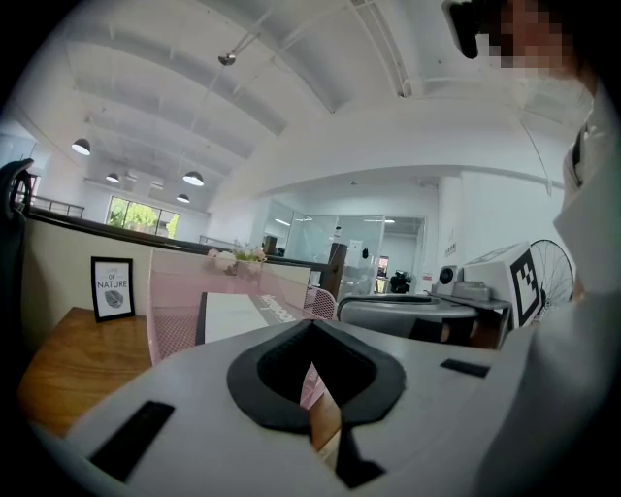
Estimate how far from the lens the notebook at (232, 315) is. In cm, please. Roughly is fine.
Roughly 17 cm
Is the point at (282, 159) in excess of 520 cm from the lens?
No
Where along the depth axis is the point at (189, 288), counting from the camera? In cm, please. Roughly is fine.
Roughly 28 cm
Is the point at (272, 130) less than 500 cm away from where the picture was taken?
Yes
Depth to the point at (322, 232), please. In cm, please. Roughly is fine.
Roughly 410 cm
